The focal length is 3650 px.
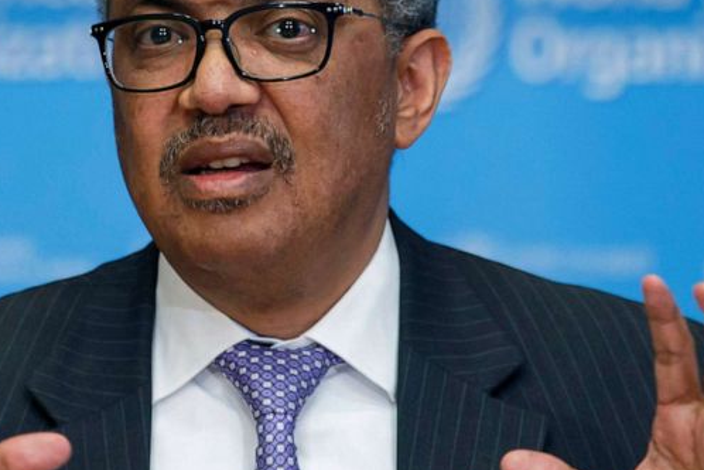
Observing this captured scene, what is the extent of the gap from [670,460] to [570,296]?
5.09 feet

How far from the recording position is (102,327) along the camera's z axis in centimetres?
519

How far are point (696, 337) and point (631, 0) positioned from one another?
6.64 feet

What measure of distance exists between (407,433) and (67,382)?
0.51 m

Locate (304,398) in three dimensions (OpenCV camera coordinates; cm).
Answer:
(-6, 22, 493)

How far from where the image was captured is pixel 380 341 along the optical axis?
201 inches

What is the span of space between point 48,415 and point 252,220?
0.40 m

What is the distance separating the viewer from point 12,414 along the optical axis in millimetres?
4968

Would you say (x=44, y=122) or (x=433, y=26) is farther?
(x=44, y=122)

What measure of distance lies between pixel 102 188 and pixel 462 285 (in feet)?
6.91

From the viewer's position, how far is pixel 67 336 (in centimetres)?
518

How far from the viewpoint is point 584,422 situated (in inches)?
196

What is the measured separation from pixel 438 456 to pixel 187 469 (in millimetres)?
341

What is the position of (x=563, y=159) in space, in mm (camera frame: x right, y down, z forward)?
(423, -152, 7324)

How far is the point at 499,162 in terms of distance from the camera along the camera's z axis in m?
7.32

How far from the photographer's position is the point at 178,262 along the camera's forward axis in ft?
16.5

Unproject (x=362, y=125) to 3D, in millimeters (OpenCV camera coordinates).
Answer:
(15, -153, 5089)

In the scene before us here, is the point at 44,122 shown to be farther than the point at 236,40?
Yes

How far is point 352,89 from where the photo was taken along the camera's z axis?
16.5 ft

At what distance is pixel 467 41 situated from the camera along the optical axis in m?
7.33

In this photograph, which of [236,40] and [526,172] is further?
[526,172]
